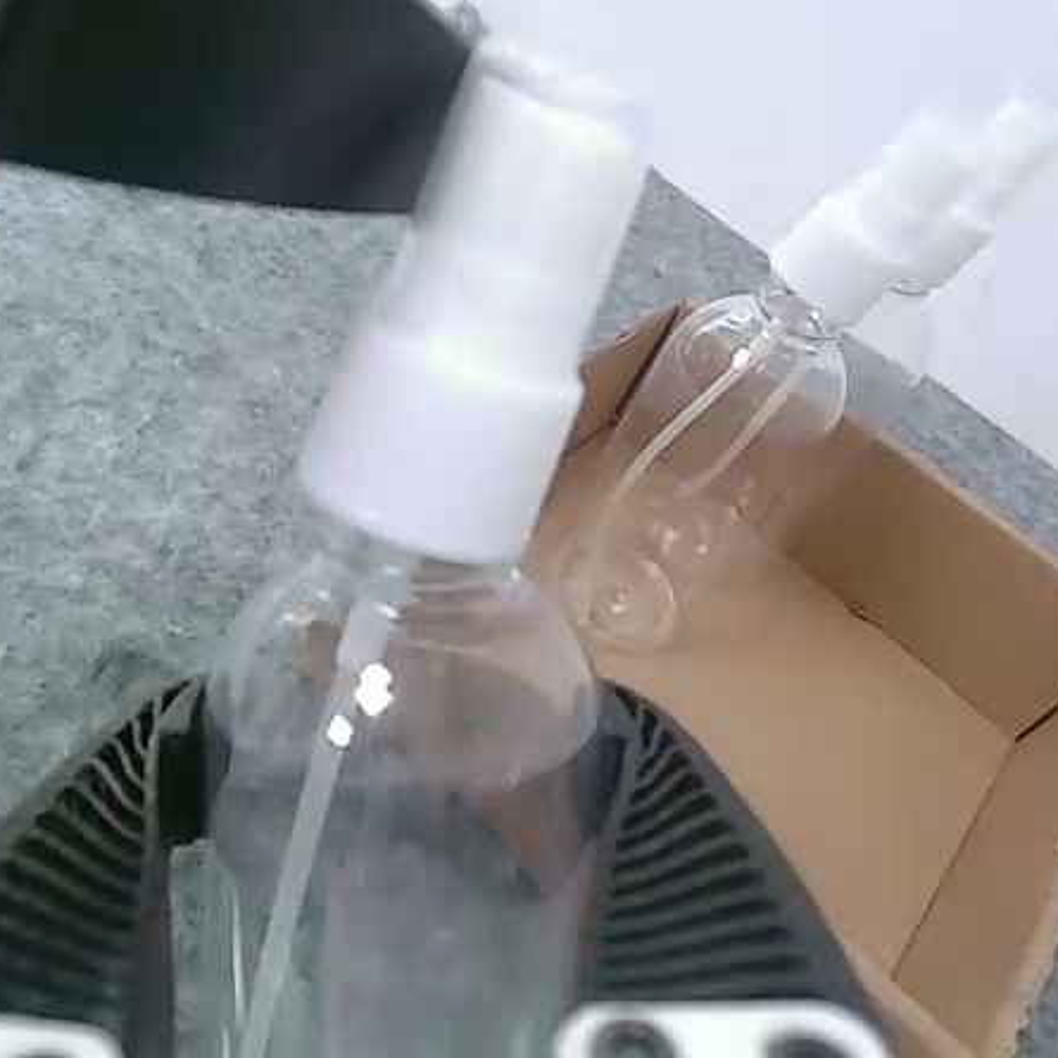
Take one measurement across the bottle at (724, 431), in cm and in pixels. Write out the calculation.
Actual size ≈ 13.7 cm
Endpoints: (604, 645), (883, 152)
Apparent size = sqrt((883 - 604)^2 + (645 - 152)^2) = 566 px
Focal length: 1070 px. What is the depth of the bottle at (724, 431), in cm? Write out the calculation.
Distance from the camera = focal length * actual size / apparent size = 1070 * 13.7 / 566 = 25.9 cm
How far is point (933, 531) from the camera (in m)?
0.301
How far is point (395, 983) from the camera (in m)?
0.117
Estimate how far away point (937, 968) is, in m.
0.231
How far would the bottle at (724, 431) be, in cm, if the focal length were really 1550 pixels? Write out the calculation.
Distance from the camera = focal length * actual size / apparent size = 1550 * 13.7 / 566 = 37.5 cm
